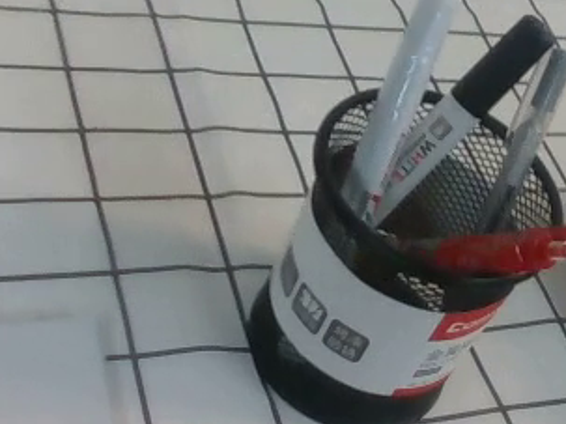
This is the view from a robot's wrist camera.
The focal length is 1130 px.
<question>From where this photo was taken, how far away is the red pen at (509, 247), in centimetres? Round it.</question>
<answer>36 centimetres</answer>
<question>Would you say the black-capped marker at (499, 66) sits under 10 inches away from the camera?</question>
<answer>nope</answer>
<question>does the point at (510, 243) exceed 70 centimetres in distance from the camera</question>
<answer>nope</answer>
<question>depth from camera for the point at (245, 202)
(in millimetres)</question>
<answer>493 millimetres</answer>
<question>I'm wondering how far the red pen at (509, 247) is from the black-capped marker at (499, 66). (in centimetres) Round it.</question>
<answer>7 centimetres</answer>
